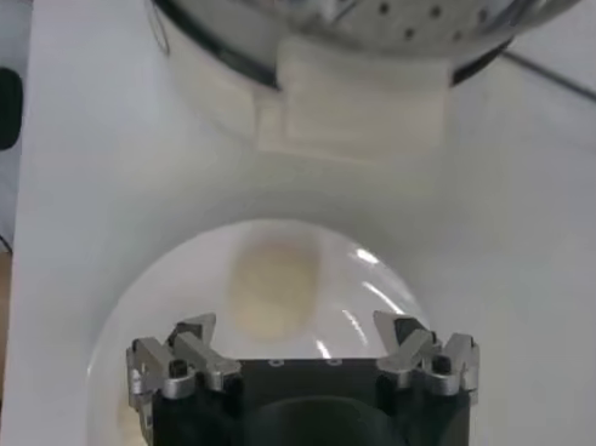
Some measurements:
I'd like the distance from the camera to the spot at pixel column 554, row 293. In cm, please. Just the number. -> 42.4
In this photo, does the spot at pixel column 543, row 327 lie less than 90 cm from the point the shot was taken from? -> yes
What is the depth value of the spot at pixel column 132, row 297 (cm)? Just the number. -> 32.8
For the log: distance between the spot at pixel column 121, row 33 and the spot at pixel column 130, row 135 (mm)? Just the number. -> 95
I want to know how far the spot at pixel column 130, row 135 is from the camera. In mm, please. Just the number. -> 356
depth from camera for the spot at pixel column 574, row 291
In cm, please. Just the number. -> 42.9
